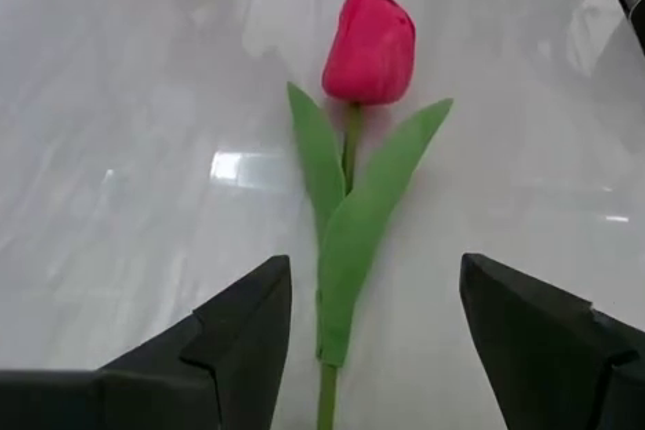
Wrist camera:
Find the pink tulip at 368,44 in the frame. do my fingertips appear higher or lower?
In the frame, the fingertips appear lower than the pink tulip at 368,44.

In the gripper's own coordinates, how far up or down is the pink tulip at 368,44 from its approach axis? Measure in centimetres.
For the arm to point straight at the pink tulip at 368,44, its up/down shift in the gripper frame is 5.4 centimetres up.

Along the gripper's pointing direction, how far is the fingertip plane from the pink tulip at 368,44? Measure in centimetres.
In the gripper's forward direction, the gap from the tips to the pink tulip at 368,44 measures 7.0 centimetres.

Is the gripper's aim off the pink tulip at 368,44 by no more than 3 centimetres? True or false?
false

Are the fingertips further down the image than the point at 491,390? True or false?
False.

